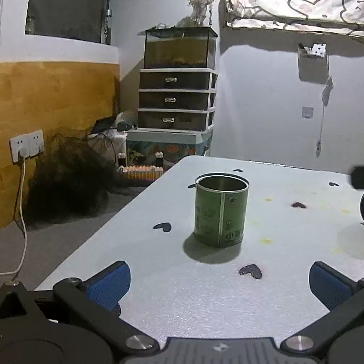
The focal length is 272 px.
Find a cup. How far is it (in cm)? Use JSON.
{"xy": [221, 214], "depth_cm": 34.6}
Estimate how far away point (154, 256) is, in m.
0.337
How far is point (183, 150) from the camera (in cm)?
110.4
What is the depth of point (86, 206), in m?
0.831
